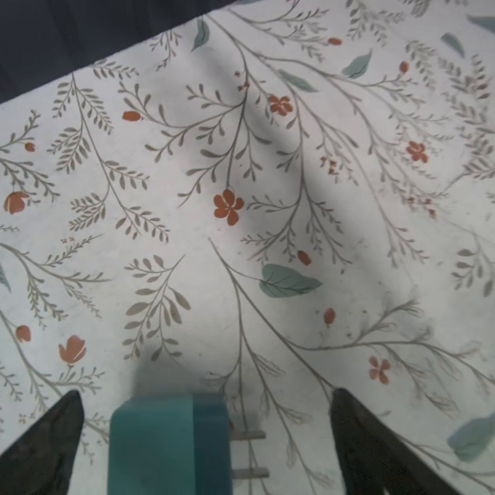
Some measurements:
Input: Should the end effector go left or right so it's aligned with the blue square socket block?
Output: Left
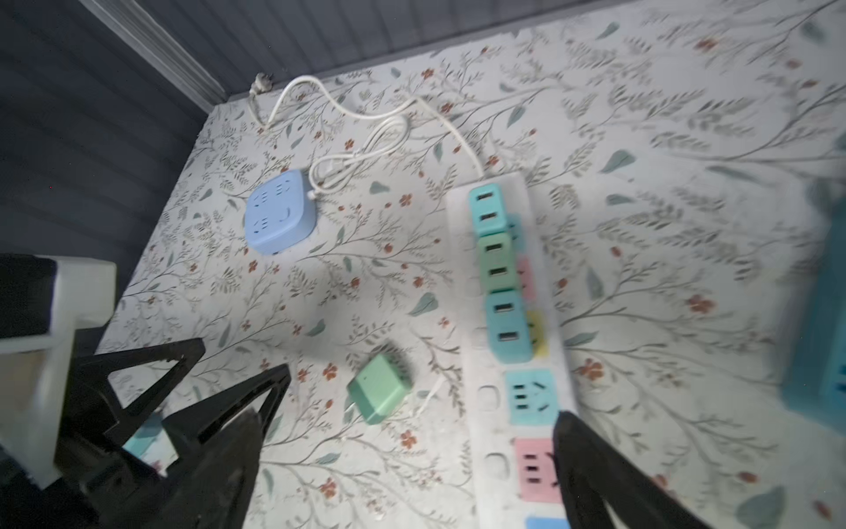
Input: Should the end effector go left or right so it's aligned with the white power strip seen at [503, 509]?
Output: Right
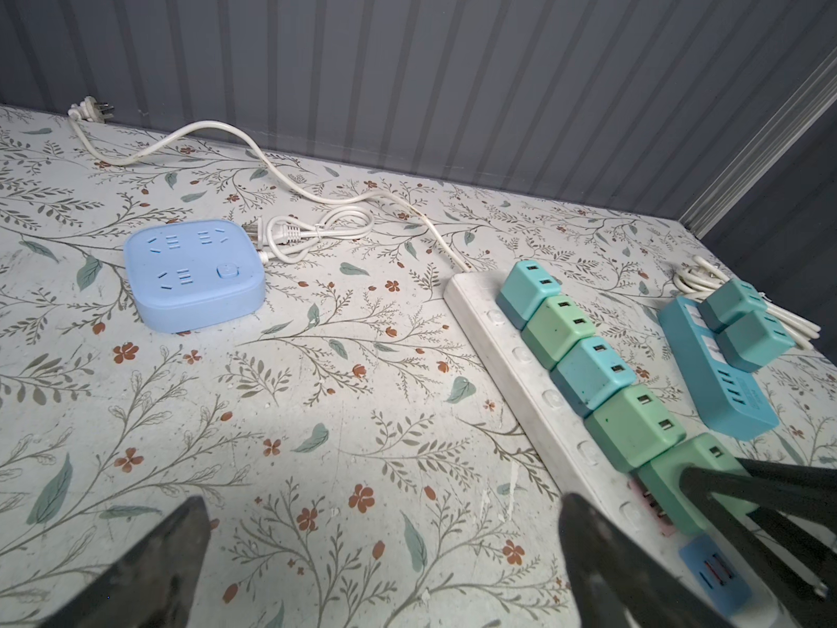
Input: Should the end effector go left or right so it's aligned with the blue square socket block seen at [733, 406]?
Output: Right
